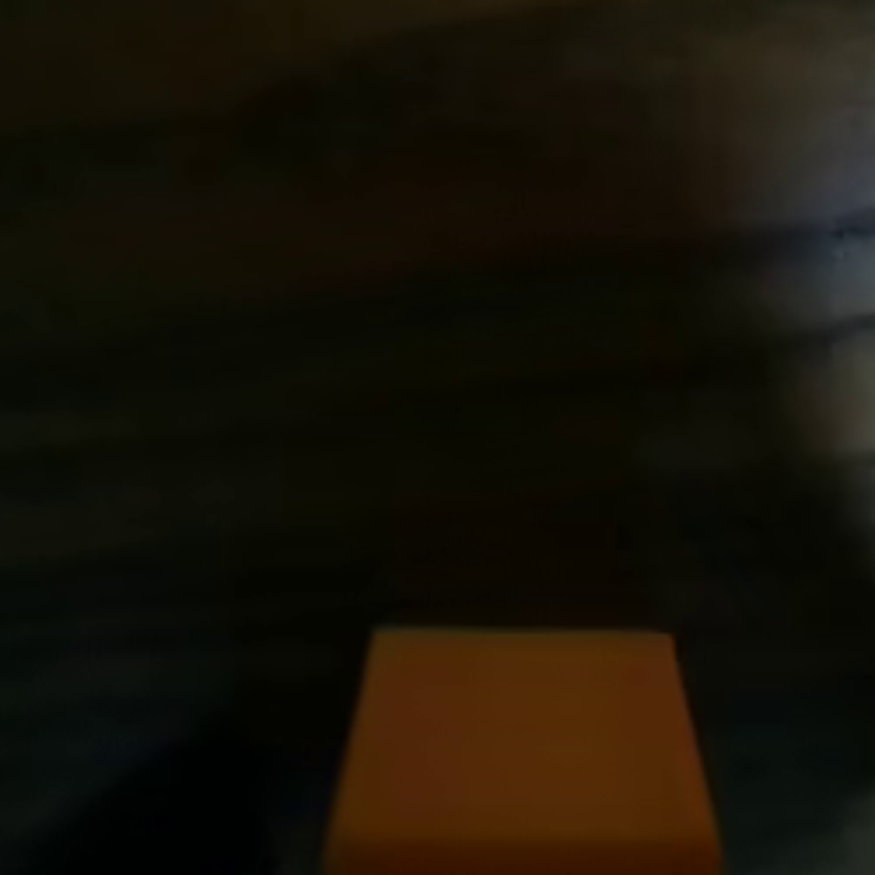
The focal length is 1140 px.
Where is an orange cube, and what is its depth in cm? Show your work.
Position in the image: (523, 852)
Edge pixels: (337, 813), (712, 813)
Size in the image = 712 - 337 = 375 px
True size: about 2.4 cm
Distance from the camera = focal length * true size / size in the image = 1140 * 2.4 / 375 = 7.3 cm
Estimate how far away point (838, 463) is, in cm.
9.1
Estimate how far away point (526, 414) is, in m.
0.088
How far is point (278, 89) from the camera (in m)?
0.080
